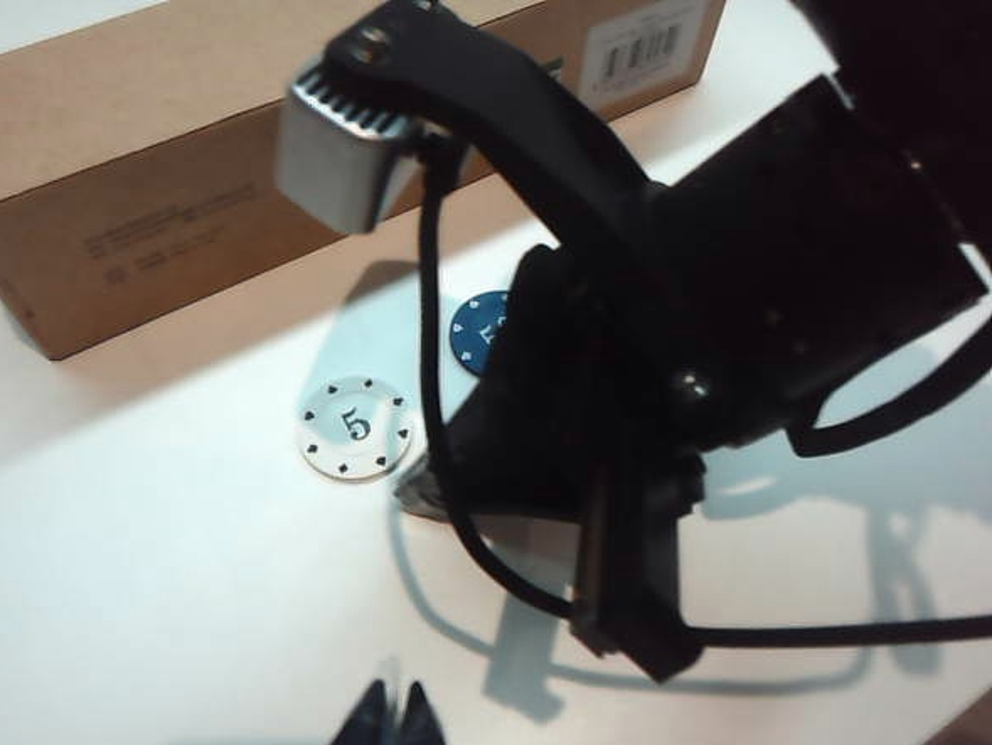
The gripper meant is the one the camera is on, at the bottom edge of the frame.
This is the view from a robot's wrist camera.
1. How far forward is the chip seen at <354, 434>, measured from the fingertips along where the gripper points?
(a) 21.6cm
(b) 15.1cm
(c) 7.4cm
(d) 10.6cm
b
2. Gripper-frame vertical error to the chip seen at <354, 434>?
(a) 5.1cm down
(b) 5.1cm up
a
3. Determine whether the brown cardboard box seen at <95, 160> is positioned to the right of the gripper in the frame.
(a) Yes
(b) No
b
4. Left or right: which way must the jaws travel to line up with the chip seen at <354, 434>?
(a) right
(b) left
b
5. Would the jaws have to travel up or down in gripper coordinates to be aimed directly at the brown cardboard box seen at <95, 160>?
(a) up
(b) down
a
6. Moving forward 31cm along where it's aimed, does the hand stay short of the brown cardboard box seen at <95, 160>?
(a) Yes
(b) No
b
